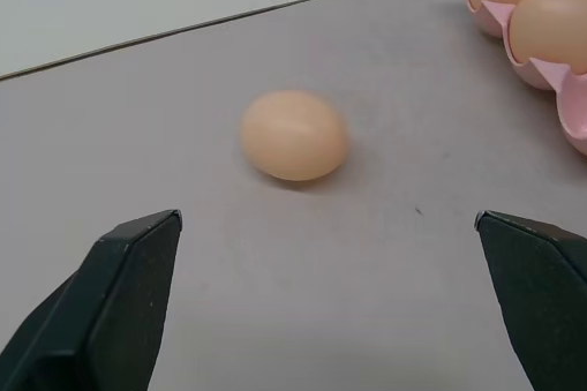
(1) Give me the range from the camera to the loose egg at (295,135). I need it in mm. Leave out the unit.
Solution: 180
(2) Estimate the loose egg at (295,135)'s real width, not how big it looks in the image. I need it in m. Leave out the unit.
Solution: 0.046
